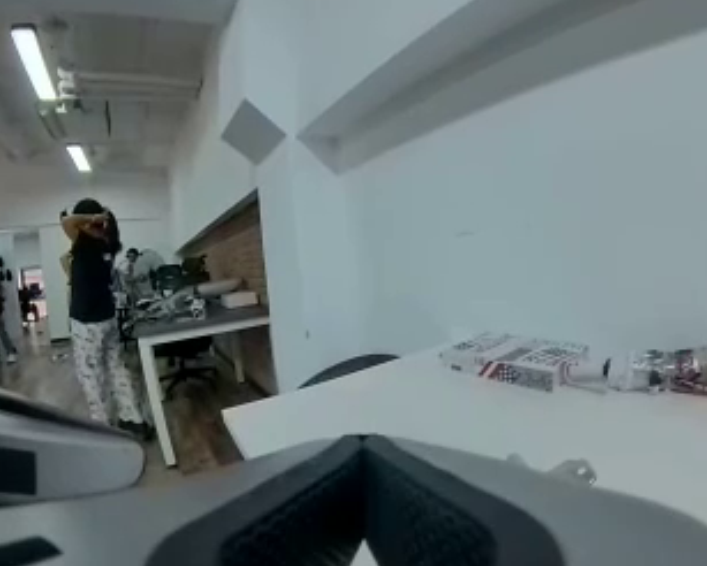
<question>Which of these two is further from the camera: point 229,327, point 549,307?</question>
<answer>point 229,327</answer>
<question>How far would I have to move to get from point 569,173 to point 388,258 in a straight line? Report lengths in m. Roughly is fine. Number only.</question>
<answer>0.62</answer>
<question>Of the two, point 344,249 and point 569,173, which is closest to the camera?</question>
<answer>point 569,173</answer>
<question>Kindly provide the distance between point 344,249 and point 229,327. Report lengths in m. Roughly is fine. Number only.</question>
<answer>0.93</answer>
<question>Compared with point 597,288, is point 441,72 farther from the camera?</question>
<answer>yep</answer>
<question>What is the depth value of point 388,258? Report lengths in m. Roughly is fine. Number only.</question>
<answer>1.11</answer>
